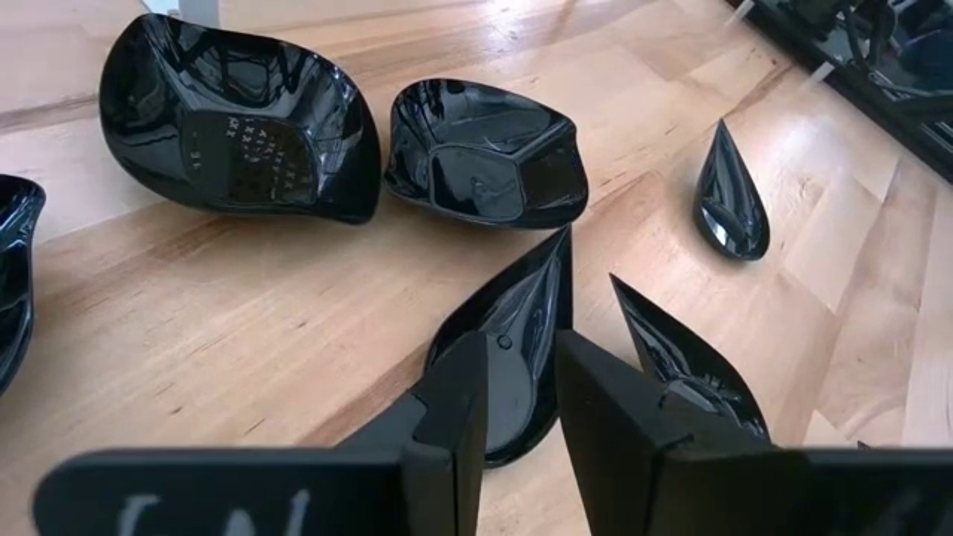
From the fingertips, the distance to the leaf-shaped plate seen at (x=512, y=335) comes to 64 millimetres.
